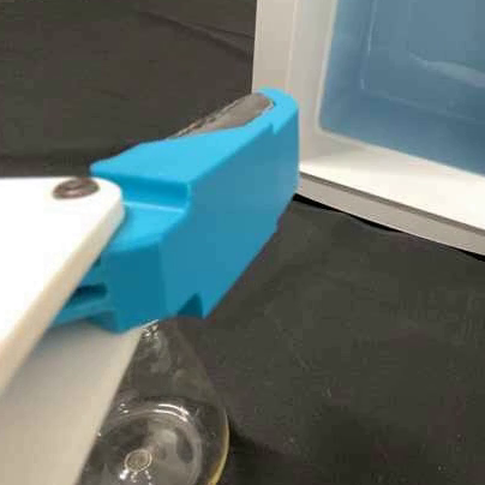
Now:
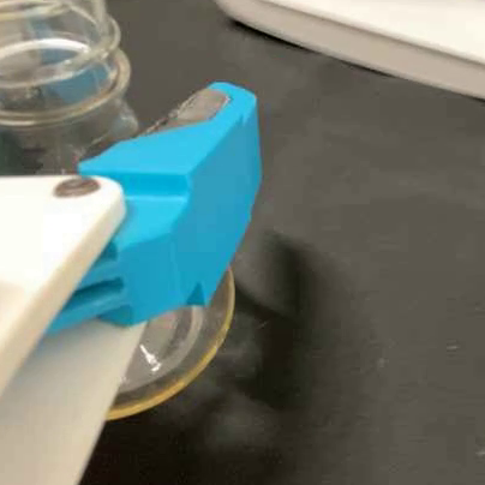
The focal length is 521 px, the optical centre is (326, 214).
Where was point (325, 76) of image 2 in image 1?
[341, 230]
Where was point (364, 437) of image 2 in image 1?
out of view
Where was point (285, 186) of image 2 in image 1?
[305, 322]
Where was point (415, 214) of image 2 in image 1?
[411, 349]
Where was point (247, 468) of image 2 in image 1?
out of view
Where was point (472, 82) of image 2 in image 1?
[460, 239]
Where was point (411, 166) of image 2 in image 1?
[408, 308]
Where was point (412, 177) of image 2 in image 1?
[409, 317]
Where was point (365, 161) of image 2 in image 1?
[371, 303]
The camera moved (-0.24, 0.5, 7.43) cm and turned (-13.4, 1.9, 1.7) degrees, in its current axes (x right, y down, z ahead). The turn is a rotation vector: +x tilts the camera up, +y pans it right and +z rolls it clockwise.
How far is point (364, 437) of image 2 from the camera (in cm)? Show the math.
Match in image 1: out of view, so can't triangulate
Depth by eye ≈ 18.7 cm
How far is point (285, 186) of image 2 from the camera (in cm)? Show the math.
Match in image 1: (305, 322)
Lens distortion: small
Corrected for the turn = (305, 322) rotated by (13.4, -1.9, -1.7) degrees = (290, 200)
Parallax in y = 200 - 186 = 14 px
Pixels from centre = 200 - 214 = -14 px
Depth = (focal length · move down - pixels from centre · move ahead) / parallax = (521 · 0.5 - (-14) · 7.43) / 14 = (260.5 - (-104.02)) / 14 = 364.52 / 14 = 26.0 cm
